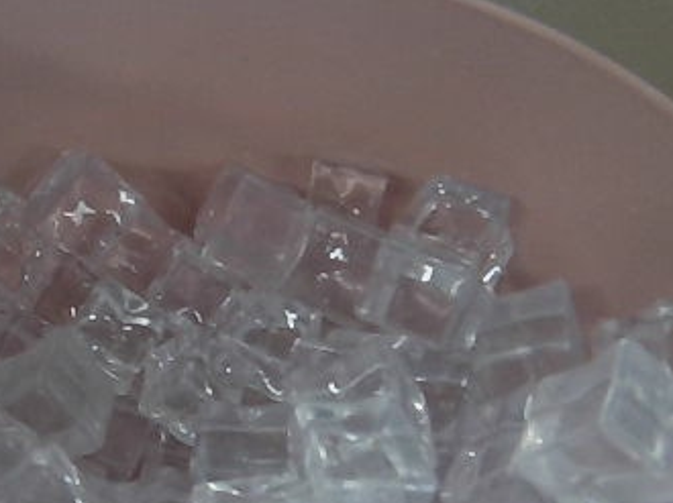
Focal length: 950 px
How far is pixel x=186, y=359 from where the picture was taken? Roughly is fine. 0.21 m.
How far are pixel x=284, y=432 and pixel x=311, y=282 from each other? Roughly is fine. 0.05 m.
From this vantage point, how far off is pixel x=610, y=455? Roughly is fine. 0.17 m.
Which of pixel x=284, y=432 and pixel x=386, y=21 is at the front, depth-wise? Pixel x=284, y=432.
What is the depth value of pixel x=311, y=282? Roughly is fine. 0.23 m.
